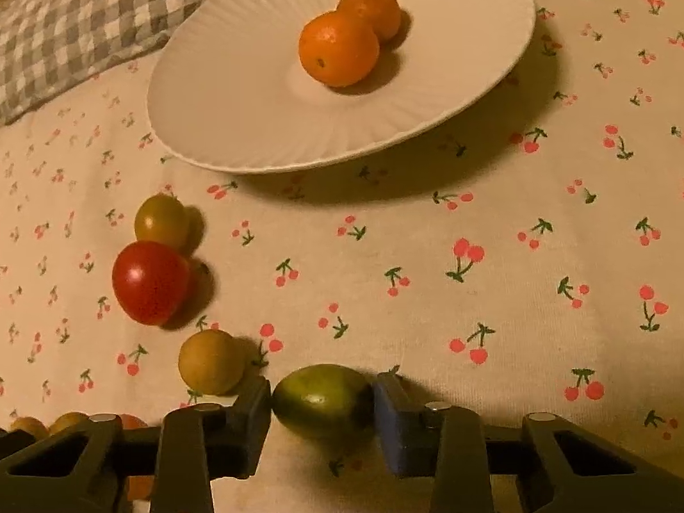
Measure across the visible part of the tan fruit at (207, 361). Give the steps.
Real size ≈ 2.8 cm
Edges: (178, 359), (247, 365)
Size in the image = √((247 − 178)² + (365 − 359)²) = 69 px
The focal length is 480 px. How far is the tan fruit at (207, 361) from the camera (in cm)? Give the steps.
Distance = focal length × real size / size in the image = 480 × 2.8 / 69 = 19.5 cm
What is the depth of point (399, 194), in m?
0.20
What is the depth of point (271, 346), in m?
0.19
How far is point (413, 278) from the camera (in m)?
0.18
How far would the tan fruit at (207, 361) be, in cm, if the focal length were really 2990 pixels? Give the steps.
Distance = focal length × real size / size in the image = 2990 × 2.8 / 69 = 121.3 cm
